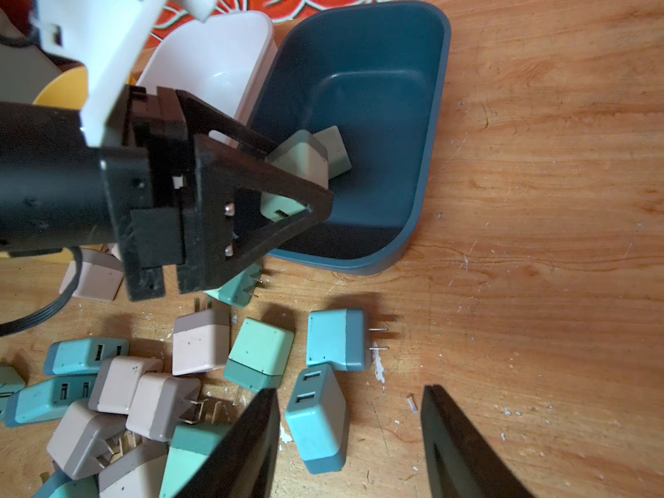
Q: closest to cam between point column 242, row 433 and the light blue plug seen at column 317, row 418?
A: Point column 242, row 433.
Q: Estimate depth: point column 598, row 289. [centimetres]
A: 19.1 centimetres.
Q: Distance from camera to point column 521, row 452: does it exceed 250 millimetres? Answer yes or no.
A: No.
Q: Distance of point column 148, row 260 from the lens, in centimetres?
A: 11.9 centimetres.
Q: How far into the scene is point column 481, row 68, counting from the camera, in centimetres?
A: 28.1 centimetres.
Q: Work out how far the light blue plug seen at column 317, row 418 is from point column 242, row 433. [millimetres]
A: 110 millimetres.
